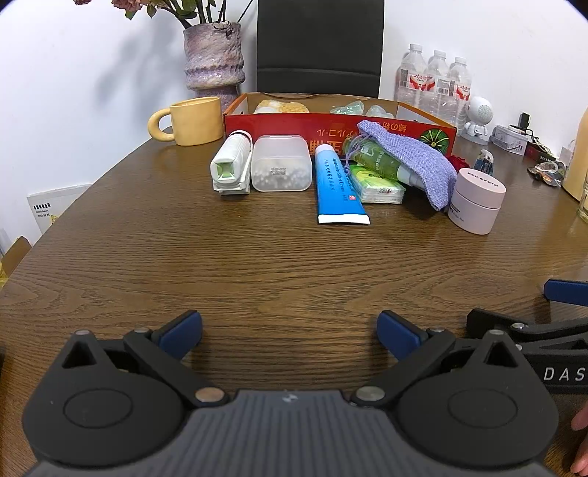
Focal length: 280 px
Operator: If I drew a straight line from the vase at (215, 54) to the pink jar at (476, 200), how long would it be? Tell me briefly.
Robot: Around 51.3 cm, point to point.
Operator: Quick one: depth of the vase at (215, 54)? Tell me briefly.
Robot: Looks like 42.9 cm.
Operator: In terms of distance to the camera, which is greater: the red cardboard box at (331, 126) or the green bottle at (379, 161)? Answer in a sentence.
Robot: The red cardboard box is deeper.
